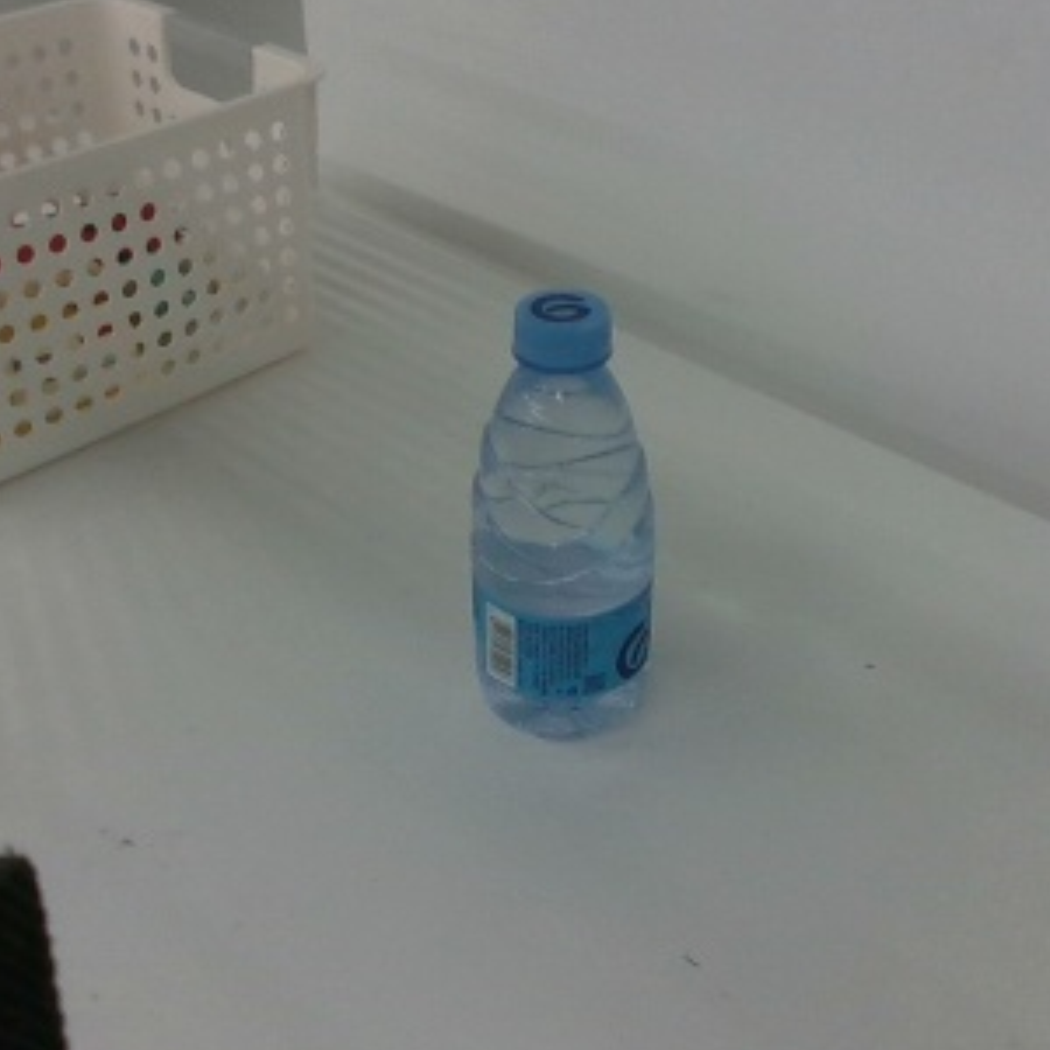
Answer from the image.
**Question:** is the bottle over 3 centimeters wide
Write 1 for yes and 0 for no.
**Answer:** 1

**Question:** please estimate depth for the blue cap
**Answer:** about 51.3 centimeters

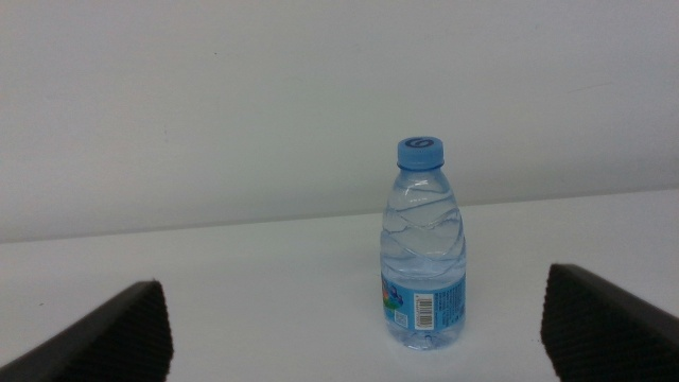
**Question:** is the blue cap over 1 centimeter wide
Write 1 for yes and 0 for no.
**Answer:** 1

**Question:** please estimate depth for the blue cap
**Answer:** about 30.9 centimeters

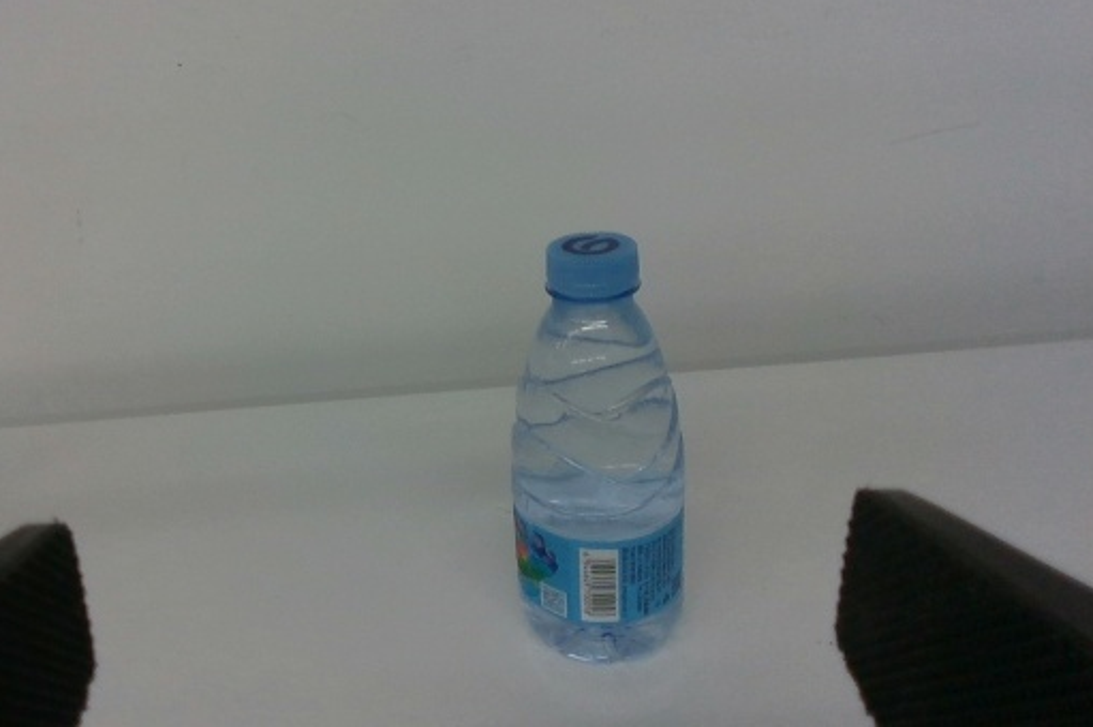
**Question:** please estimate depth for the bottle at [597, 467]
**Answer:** about 33.2 centimeters

